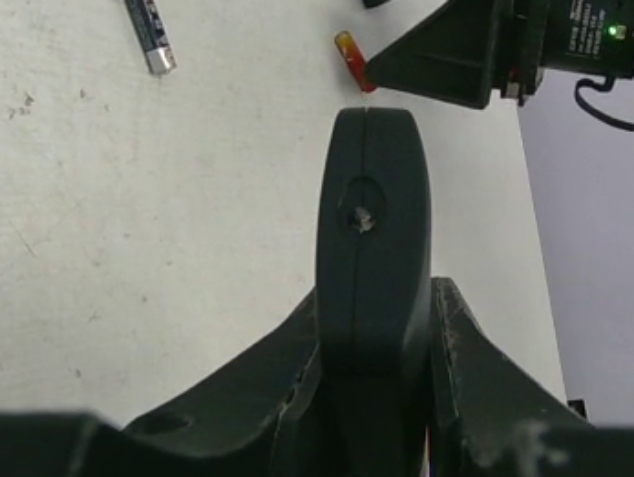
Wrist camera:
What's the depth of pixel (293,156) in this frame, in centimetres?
38.8 centimetres or so.
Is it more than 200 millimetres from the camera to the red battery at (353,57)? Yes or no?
Yes
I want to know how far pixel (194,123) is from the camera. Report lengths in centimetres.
32.5 centimetres, roughly.
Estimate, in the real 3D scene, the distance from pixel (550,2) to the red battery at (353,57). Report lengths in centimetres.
About 13.0 centimetres apart.
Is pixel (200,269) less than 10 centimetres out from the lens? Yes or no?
No
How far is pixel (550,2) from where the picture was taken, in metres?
Close to 0.372 metres.
